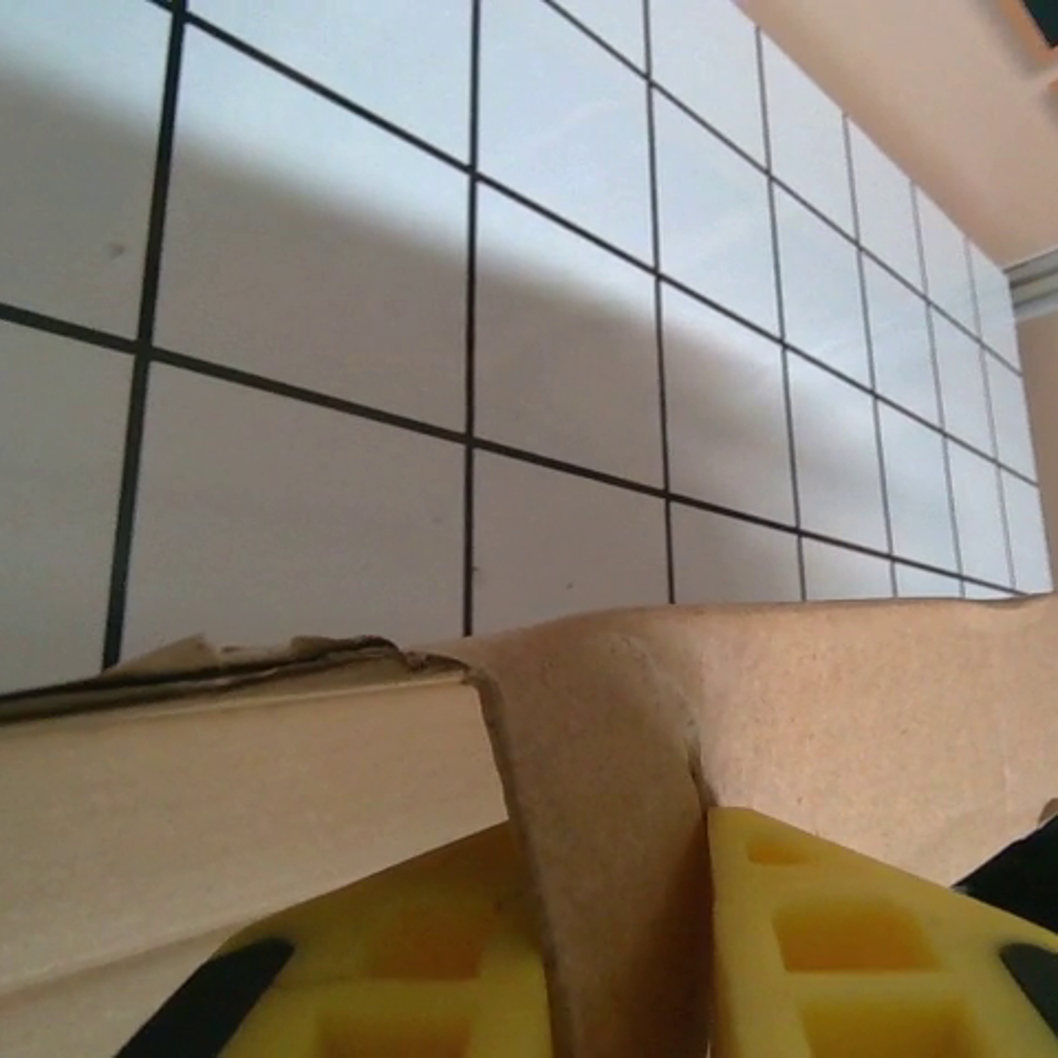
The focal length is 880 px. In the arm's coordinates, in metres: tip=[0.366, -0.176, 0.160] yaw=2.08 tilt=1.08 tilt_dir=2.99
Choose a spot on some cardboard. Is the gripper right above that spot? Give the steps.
Cardboard: pixel (117, 821)
Where the gripper would land: (150, 830)
Error right in the picture ≈ -0.007 m
Error up in the picture ≈ 0.002 m
Picture right, in the arm's axes = (cos(yaw), sin(yaw)) = (cos(2.08), sin(2.08)) = (-0.487, 0.873)
Picture up, in the arm's axes = (-sin(yaw), cos(yaw)) = (-0.873, -0.487)
Move = error right × picture right + error up × picture up = -0.007 × (-0.487, 0.873) + 0.002 × (-0.873, -0.487) = (0.002, -0.007) m
Target = tip + move = (0.366, -0.176) + (0.002, -0.007) = (0.368, -0.183) m
Distance to move = √(0.002² + (-0.007)²) = 0.007 m
Lined up (within 0.02 m)? 0.007 < 0.02, so yes
